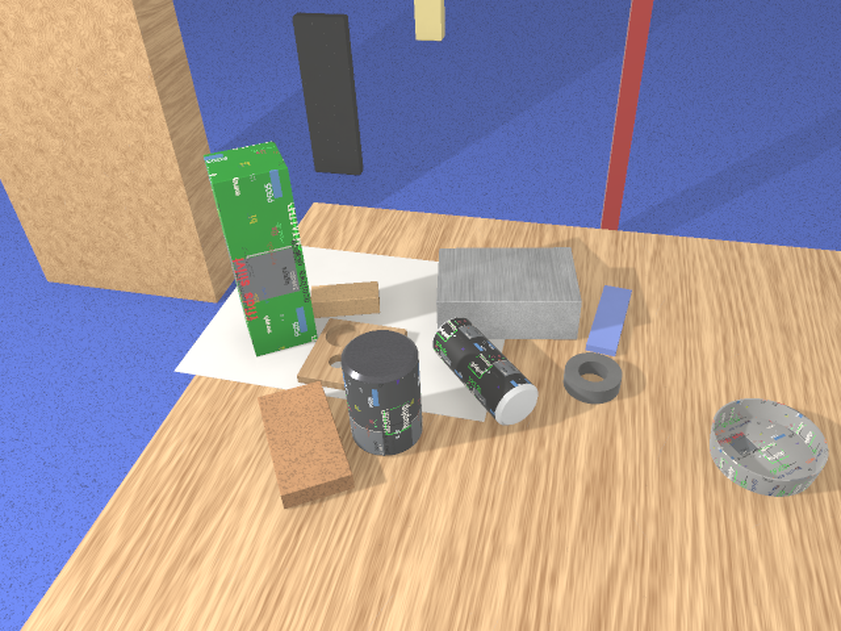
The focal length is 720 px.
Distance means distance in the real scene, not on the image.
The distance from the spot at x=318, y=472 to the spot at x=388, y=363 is 12.5 centimeters.
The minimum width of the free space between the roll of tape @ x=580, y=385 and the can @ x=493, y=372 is 4.7 centimeters.
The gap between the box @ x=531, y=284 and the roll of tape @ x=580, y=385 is 4.2 centimeters.
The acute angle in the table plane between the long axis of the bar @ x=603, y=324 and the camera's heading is 23°.
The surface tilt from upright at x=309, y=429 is 90°.
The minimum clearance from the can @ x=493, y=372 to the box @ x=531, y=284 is 0.9 centimeters.
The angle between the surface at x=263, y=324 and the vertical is 0°.
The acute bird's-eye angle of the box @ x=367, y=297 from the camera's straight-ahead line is 88°.
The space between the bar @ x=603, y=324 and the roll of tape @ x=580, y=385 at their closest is 2.2 centimeters.
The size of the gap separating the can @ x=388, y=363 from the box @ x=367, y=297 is 15.7 centimeters.
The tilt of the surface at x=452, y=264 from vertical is 90°.
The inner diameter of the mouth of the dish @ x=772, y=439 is 10.0 centimeters.
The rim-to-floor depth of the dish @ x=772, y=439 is 2.3 centimeters.
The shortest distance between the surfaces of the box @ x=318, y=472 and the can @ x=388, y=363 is 1.4 centimeters.
